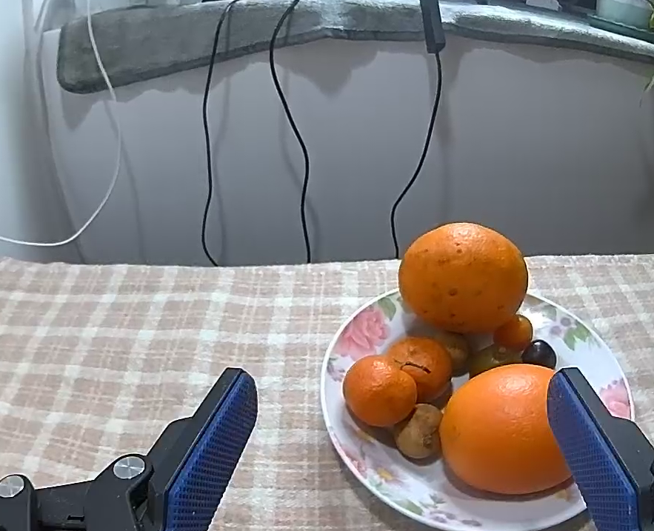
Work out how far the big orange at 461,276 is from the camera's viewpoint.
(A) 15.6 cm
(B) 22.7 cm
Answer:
(B) 22.7 cm
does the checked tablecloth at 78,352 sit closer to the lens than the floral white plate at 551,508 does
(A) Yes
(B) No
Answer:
(B) No
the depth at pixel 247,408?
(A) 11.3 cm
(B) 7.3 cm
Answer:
(A) 11.3 cm
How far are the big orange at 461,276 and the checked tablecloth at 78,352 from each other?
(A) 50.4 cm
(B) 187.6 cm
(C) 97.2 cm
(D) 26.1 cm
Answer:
(D) 26.1 cm
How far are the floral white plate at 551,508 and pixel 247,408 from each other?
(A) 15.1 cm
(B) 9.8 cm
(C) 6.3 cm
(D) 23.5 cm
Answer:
(A) 15.1 cm
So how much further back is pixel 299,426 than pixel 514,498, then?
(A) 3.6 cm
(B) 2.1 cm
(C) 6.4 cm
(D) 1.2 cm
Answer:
(C) 6.4 cm
